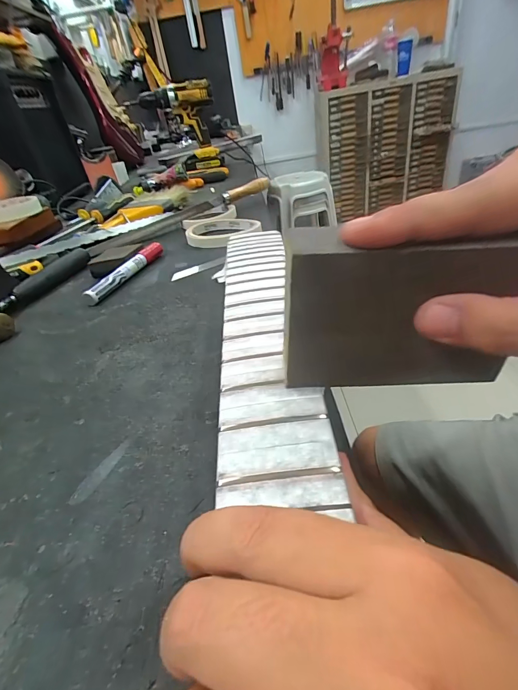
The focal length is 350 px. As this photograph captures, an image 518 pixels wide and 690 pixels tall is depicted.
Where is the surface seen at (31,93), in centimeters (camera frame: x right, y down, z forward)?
(-49.8, -55.2, 77.3)

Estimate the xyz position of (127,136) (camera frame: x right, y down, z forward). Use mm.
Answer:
(-471, -750, 1266)

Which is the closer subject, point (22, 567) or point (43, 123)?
point (22, 567)

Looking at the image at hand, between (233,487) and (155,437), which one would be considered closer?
(233,487)

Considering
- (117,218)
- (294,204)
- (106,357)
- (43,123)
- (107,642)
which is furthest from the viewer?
(294,204)

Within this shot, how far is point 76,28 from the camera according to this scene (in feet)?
4.593

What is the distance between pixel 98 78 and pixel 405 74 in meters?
1.699

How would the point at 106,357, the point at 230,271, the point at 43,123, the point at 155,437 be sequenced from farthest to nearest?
the point at 43,123 > the point at 230,271 > the point at 106,357 > the point at 155,437

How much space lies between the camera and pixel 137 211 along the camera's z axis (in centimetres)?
58.7

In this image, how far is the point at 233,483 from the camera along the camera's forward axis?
13.2 centimetres

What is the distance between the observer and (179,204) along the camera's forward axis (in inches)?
25.18

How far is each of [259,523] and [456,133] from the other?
2858mm

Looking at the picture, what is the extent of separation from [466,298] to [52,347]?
302mm

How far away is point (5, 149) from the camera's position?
2.498 ft

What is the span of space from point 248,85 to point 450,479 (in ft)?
8.559

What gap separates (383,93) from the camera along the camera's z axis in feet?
6.557

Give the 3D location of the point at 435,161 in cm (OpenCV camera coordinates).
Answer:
(114.8, -119.8, 229.7)

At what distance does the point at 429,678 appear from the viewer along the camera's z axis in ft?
0.209

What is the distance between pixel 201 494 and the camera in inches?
6.43

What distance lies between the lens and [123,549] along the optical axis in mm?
148

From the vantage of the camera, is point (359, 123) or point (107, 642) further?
point (359, 123)

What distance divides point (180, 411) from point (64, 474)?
67 mm

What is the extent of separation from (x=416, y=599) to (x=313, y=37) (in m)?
2.755
